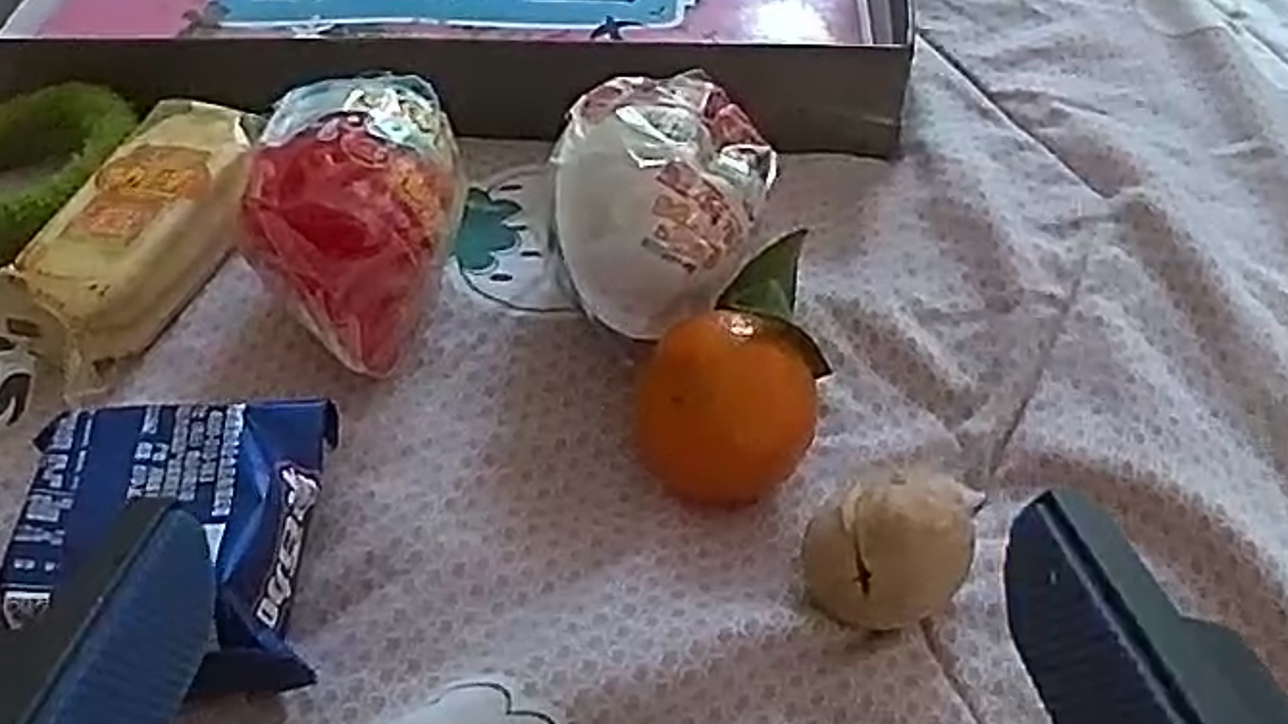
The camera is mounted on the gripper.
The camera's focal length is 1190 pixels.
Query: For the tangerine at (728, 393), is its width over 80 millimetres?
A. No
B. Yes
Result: A
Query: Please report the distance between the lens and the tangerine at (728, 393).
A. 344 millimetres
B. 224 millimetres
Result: B
